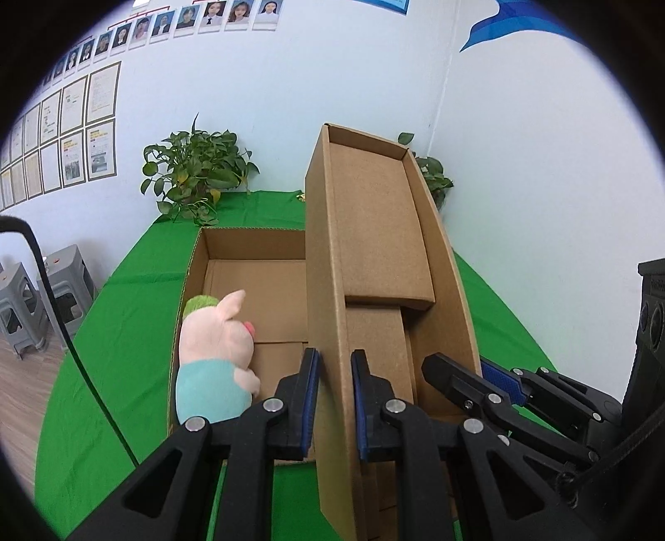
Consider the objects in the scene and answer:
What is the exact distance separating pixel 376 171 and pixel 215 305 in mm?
244

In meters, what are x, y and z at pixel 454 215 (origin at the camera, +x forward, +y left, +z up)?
(0.961, -0.503, 0.290)

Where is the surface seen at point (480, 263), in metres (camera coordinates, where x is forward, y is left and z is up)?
(0.824, -0.535, 0.078)

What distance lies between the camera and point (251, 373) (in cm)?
27.6

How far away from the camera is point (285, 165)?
3.522 ft

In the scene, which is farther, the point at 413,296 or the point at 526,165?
the point at 526,165

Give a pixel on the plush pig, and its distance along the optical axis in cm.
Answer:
(216, 354), 25.5 cm

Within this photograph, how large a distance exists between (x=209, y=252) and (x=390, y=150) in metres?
0.36

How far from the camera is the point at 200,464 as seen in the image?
50 millimetres

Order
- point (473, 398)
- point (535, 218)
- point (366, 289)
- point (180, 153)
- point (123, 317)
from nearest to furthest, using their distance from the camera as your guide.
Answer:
point (473, 398) → point (366, 289) → point (123, 317) → point (535, 218) → point (180, 153)

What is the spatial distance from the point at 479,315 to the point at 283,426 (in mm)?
690

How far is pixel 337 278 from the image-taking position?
0.12 m

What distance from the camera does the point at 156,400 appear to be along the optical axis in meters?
0.28

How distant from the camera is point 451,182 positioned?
94.8cm

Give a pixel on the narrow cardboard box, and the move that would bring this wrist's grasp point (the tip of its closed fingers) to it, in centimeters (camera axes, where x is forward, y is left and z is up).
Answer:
(374, 258), offset (3.5, -2.6, 5.2)

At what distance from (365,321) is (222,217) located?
0.84 meters

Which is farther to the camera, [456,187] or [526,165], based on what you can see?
[456,187]

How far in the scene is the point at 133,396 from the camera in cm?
27.5

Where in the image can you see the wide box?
[249, 286]

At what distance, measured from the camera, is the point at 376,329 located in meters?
0.16

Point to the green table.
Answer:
(116, 333)
